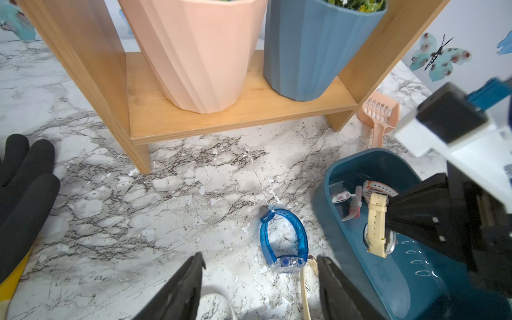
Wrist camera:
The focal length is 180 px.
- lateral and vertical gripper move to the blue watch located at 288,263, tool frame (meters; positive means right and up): (0.035, -0.105)
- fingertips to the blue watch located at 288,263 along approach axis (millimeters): 75
